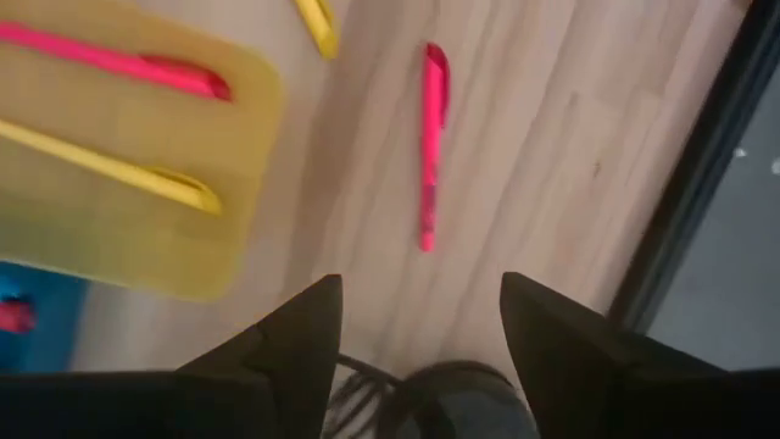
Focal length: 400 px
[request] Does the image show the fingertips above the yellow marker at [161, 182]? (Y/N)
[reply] N.
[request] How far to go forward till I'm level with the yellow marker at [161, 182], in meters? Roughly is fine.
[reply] 0.13m forward.
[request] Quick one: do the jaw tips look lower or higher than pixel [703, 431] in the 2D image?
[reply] In the 2D image, the jaw tips appear higher than pixel [703, 431].
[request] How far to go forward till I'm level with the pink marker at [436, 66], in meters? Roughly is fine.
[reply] 0.17m forward.
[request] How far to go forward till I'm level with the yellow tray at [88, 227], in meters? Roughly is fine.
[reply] 0.13m forward.
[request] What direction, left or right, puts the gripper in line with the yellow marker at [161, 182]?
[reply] I'd say left.
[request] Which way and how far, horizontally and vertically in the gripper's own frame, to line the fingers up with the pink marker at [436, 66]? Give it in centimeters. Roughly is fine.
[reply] Move the gripper 2cm right and 6cm up.
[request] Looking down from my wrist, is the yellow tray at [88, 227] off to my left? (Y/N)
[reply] Y
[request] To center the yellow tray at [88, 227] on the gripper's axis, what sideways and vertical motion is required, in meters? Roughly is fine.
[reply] Shift 0.19m left and 0.03m down.
